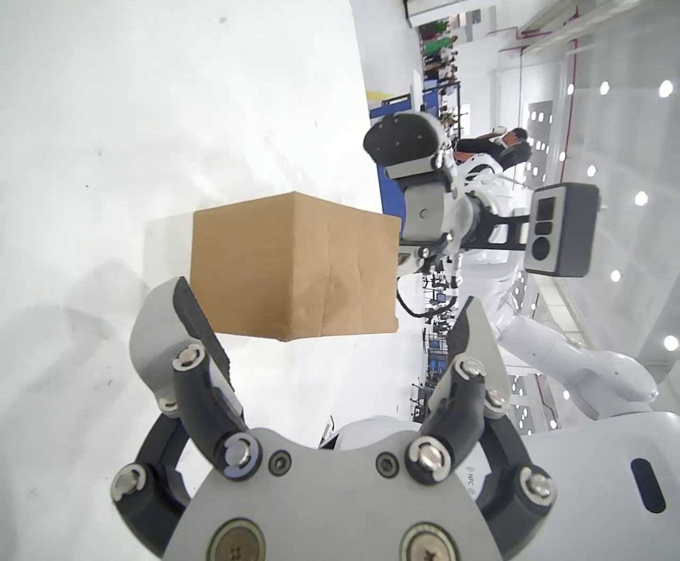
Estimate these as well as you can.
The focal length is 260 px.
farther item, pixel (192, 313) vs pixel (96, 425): pixel (96, 425)
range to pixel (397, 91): 406 cm
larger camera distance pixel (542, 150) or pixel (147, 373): pixel (542, 150)
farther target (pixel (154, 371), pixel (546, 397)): pixel (546, 397)
